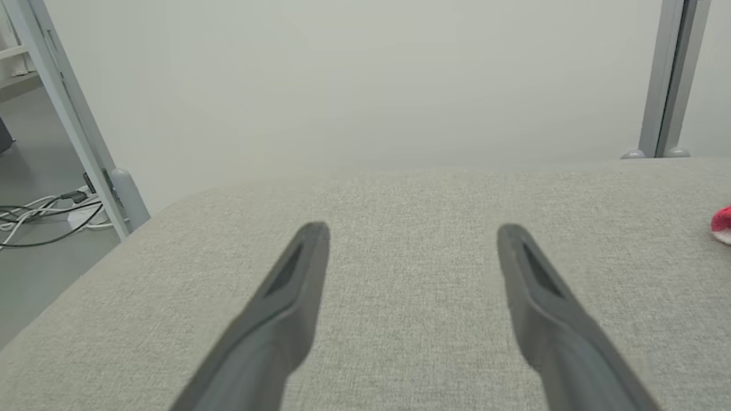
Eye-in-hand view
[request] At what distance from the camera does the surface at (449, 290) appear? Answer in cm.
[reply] Depth: 28.0 centimeters.
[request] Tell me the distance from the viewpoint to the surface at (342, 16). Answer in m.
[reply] I'd say 0.674 meters.
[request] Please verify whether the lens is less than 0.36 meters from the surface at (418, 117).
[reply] no
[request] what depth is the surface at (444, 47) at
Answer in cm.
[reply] Somewhere near 66.1 centimeters.
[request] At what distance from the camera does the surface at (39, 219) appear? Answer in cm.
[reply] That's 136.8 centimeters.
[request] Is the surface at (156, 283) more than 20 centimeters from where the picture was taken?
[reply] yes
